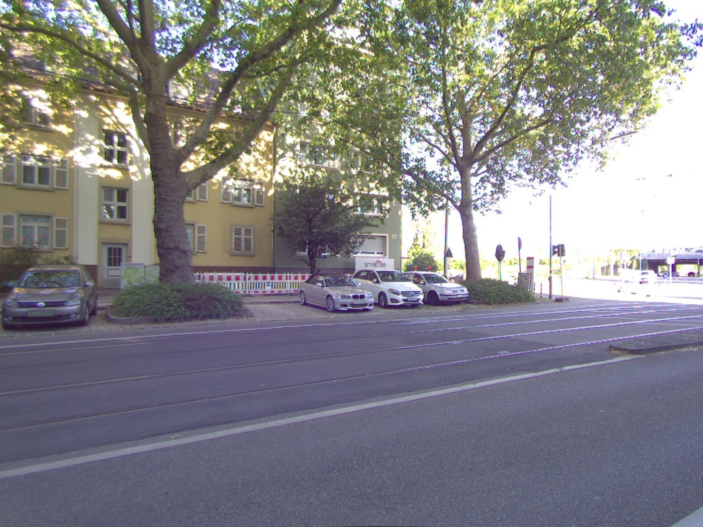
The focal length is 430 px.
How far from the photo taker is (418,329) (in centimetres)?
988

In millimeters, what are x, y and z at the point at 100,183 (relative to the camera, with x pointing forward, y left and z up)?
(23883, 13199, 4082)

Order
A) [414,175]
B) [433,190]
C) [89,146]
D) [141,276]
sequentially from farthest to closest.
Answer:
[89,146], [433,190], [414,175], [141,276]

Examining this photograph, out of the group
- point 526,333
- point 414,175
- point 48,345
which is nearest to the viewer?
point 48,345

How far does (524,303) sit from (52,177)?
934 inches

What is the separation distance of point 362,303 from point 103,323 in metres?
8.07

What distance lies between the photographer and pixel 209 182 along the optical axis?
26.6 metres

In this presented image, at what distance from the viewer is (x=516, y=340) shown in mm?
8205

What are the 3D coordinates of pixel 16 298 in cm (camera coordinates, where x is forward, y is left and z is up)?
(1114, 813, -82)

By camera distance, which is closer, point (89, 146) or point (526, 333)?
point (526, 333)

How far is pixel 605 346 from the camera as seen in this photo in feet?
24.7

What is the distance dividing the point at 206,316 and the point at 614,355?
1093cm

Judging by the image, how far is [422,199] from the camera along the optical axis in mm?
19698

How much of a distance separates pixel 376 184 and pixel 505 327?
16.9 meters

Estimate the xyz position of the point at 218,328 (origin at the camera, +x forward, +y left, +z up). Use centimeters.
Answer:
(1017, 303, -143)

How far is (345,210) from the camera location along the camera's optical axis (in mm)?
27602

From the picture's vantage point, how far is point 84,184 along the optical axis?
23.5 m

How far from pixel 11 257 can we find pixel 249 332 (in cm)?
1659

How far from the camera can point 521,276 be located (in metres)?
21.2

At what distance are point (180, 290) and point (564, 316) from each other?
11.7m

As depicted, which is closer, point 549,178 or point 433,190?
point 433,190

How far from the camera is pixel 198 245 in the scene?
26265 mm

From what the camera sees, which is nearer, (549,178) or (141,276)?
(141,276)
